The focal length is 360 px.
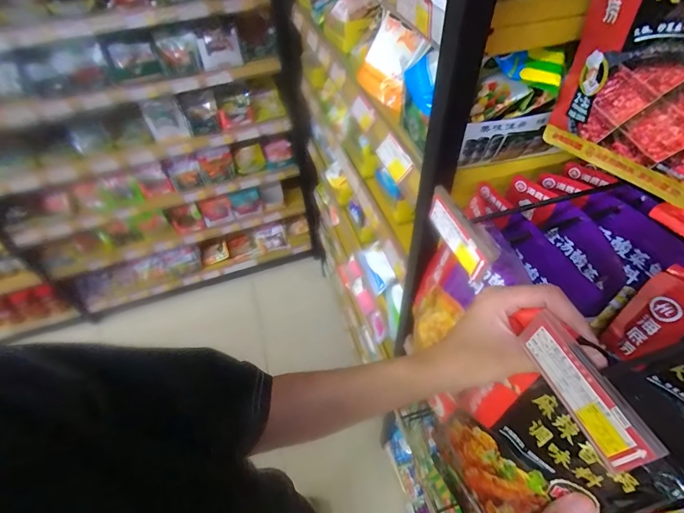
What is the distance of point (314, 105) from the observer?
1167 mm

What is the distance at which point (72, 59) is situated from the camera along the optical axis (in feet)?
3.616

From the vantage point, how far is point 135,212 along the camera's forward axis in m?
1.496

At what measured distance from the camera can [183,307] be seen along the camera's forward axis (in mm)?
1922

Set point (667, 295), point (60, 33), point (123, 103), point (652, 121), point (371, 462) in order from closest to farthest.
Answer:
point (652, 121)
point (667, 295)
point (60, 33)
point (123, 103)
point (371, 462)

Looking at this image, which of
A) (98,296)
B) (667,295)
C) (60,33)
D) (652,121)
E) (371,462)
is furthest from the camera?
(98,296)

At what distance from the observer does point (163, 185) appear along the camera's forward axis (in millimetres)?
1445

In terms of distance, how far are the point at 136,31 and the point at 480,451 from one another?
135.8 centimetres

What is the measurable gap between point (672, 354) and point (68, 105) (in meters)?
1.718

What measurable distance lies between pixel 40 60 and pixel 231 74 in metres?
0.548

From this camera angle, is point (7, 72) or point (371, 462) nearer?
point (7, 72)

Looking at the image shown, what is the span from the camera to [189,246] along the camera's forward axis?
5.588ft

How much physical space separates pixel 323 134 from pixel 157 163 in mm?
688

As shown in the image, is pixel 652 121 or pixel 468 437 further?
pixel 468 437

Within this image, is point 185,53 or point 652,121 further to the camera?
point 185,53

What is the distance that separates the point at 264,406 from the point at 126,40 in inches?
49.37

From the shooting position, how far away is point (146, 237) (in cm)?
159.7

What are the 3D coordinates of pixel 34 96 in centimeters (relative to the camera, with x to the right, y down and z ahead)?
(-105.6, -54.9, 122.4)

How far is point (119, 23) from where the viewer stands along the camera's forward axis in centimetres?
103.2

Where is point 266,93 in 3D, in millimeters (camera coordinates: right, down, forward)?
(-297, -635, 1394)

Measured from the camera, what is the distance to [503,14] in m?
0.330

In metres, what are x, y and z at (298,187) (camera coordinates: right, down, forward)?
(-0.216, -0.338, 1.760)

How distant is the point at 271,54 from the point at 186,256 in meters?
0.990
